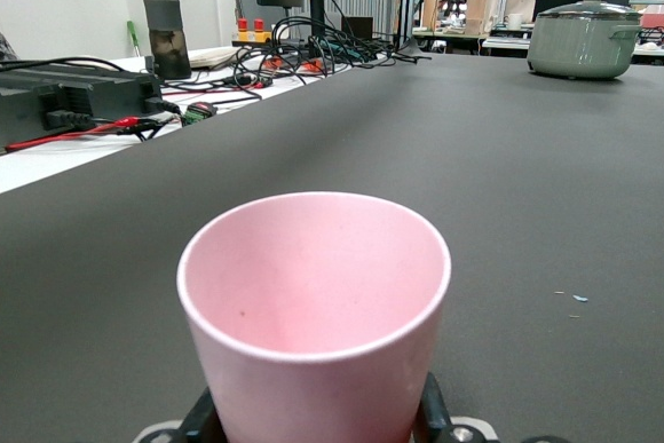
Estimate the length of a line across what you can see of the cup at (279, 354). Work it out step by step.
Actual size ~ 5.5 cm
Endpoints: (198, 354), (431, 354)
Apparent size = 431 - 198 = 233 px
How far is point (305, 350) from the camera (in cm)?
16.5
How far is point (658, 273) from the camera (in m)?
0.269
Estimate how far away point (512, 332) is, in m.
0.216
